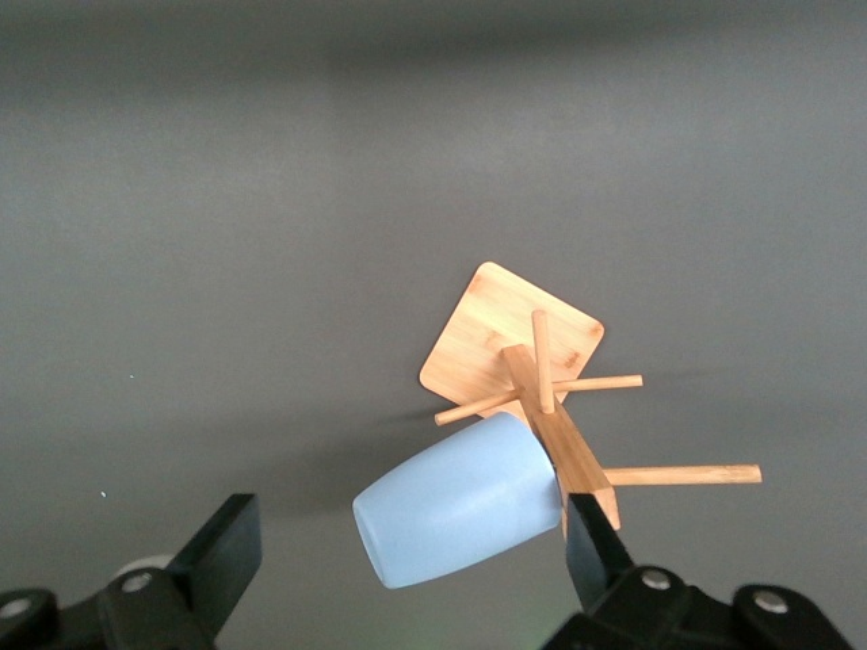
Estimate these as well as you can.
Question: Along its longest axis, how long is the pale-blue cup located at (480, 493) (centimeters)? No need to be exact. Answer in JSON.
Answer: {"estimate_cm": 11}

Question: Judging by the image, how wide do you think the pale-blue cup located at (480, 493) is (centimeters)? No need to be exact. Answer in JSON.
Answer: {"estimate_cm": 7}

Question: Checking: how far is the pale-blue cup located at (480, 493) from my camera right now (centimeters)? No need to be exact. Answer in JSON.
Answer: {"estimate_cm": 29}

